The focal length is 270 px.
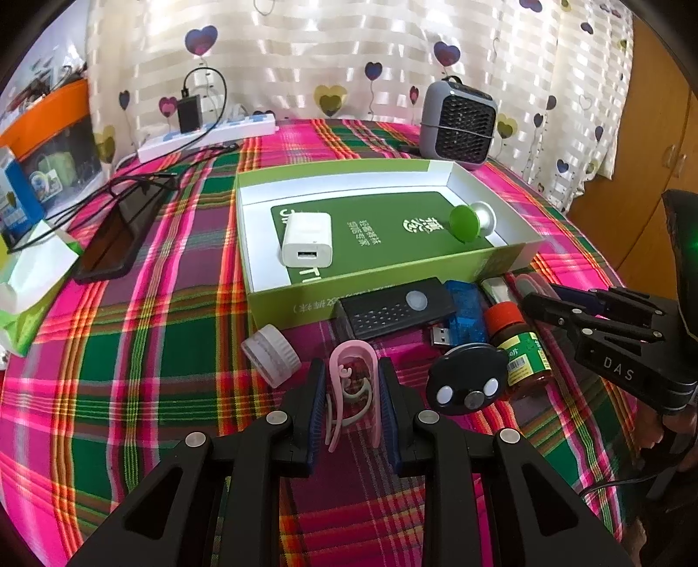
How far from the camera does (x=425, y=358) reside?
0.147 m

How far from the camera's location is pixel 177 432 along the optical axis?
103mm

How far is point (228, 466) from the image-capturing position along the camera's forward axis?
0.061m

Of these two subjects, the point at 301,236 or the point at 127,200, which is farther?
the point at 127,200

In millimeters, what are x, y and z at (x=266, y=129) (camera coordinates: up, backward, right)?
(279, -372, -136)

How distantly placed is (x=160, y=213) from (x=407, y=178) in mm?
265

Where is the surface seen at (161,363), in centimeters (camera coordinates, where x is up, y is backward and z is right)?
(-3.9, -12.5, -10.8)

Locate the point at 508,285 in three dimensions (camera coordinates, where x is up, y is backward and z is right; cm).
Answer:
(0.9, -19.5, 13.3)

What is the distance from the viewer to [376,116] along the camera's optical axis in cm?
49.6

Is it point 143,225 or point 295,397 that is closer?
point 295,397

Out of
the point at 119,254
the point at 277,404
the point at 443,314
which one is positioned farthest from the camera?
the point at 119,254

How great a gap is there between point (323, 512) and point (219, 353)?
9.9cm

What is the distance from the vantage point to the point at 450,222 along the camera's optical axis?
0.223 m

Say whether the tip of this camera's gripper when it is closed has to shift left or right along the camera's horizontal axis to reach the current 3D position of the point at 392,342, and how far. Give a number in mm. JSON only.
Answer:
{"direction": "right", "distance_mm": 26}

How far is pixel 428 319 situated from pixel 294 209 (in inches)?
6.00

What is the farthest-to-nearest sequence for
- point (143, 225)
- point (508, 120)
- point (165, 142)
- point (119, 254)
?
1. point (508, 120)
2. point (165, 142)
3. point (143, 225)
4. point (119, 254)

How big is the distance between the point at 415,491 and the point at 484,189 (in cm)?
27.1

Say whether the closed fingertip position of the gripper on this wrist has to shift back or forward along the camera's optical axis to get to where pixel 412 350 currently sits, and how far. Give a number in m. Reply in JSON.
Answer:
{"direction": "forward", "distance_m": 0.019}

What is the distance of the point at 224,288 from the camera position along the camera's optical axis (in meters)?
0.164

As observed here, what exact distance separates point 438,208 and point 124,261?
0.963ft

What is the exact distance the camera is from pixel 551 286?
6.54 inches

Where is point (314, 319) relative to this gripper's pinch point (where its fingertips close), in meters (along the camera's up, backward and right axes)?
(0.022, -0.019, -0.018)

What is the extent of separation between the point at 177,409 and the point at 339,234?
165 millimetres

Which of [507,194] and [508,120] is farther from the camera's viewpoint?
[508,120]

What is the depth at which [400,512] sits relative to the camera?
92 mm

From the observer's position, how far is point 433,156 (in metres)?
0.330

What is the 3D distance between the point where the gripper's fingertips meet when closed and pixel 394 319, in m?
0.034
